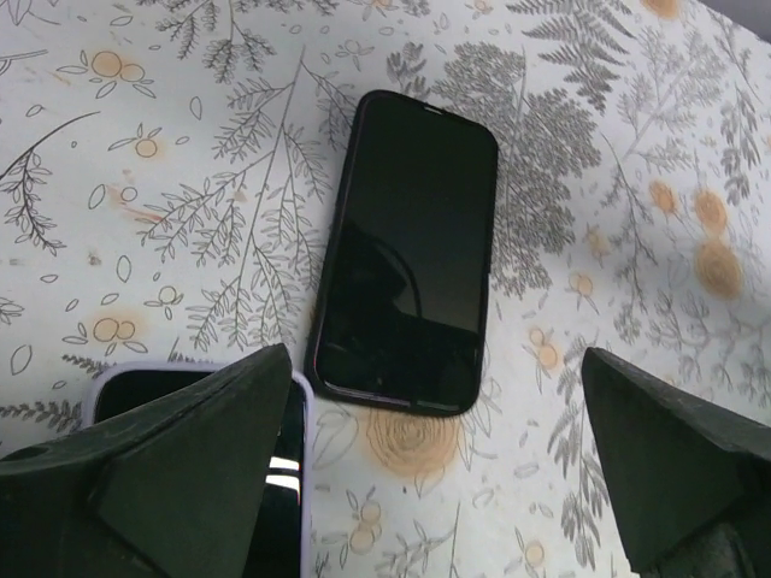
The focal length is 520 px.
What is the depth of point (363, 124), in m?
0.245
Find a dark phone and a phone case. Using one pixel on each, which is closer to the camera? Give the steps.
Dark phone: at (399, 325), depth ≈ 22.2 cm
Phone case: at (140, 366), depth ≈ 18.1 cm
Comparison: 18.1 < 22.2
Closer: phone case
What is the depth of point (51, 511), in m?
0.060
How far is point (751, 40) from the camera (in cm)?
41.1
